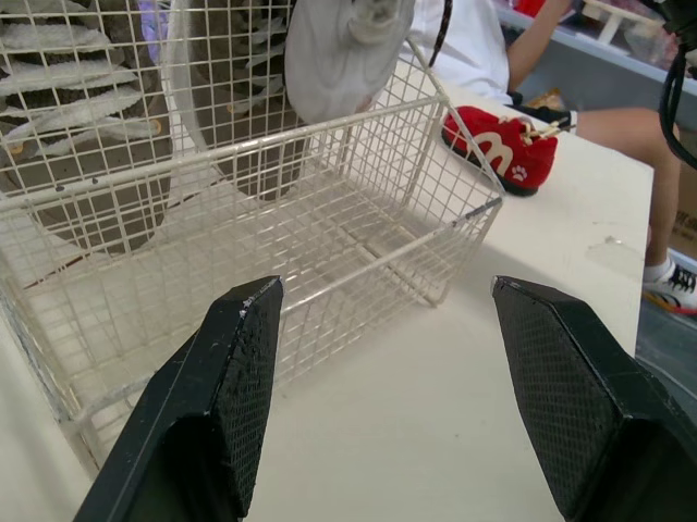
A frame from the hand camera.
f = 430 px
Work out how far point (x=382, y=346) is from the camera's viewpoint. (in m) 0.304 m
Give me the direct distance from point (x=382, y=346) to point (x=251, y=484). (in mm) 236 mm
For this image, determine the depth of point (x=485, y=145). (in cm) 49.6 cm
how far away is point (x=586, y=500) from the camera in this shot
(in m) 0.065 m
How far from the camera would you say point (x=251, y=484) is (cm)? 7.2 cm
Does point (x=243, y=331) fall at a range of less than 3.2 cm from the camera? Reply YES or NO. NO
